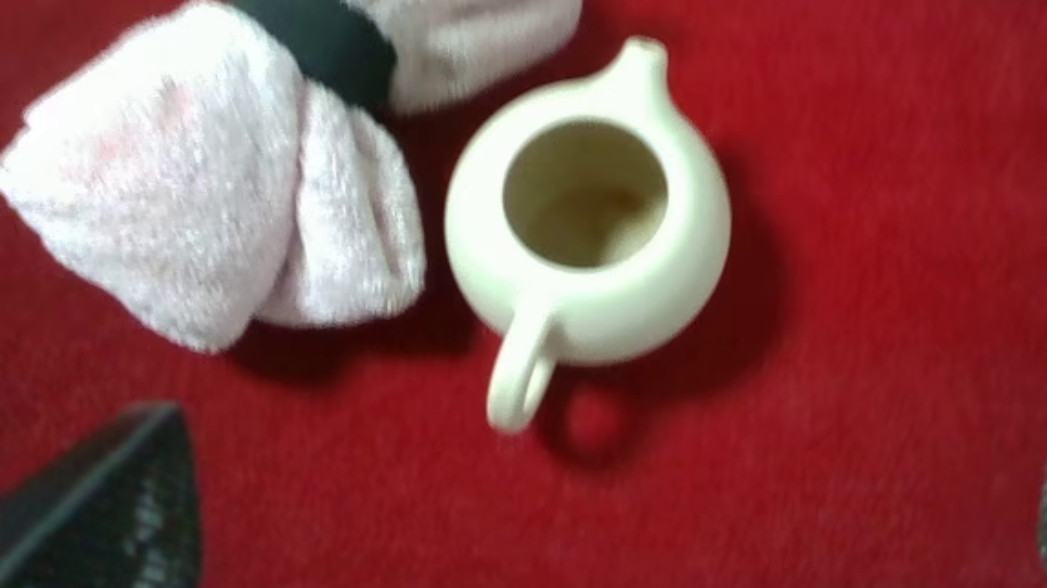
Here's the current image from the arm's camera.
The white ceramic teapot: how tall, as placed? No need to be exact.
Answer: The white ceramic teapot rises 6cm from the table.
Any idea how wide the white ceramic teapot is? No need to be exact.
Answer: To grasp the white ceramic teapot, the gripper must open about 8cm.
